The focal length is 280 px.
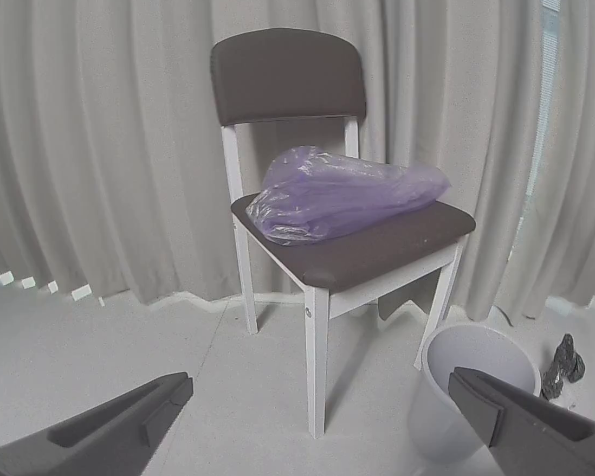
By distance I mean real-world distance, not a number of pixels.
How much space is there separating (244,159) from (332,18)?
44.8 cm

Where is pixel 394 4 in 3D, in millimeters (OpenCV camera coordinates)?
(213, -530, 497)

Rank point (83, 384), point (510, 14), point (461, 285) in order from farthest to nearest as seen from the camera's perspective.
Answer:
point (461, 285)
point (83, 384)
point (510, 14)

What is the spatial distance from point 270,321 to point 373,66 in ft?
2.538

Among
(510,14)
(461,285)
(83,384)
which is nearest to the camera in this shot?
(510,14)

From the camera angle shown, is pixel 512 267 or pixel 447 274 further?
pixel 512 267

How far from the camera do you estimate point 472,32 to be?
49.0 centimetres

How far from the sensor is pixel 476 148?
0.589 meters

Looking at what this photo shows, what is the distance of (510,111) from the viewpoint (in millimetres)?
550

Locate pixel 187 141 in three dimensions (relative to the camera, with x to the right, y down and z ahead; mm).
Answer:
(-296, -257, 703)

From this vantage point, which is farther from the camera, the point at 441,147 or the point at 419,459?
the point at 441,147

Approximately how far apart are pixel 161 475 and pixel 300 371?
1.361ft

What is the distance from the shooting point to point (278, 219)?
374 mm

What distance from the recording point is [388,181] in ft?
1.731

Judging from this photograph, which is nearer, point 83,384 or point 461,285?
point 83,384

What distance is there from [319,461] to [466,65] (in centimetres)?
94.8

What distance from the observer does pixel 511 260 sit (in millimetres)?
746

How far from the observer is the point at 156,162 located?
2.513ft

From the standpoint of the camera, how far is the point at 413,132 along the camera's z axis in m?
0.590

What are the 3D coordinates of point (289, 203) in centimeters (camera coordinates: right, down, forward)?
(-1.1, -4.9, 39.6)

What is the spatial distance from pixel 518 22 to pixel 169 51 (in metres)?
0.856

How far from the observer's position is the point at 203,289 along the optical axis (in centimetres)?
93.1

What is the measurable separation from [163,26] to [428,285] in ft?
3.397
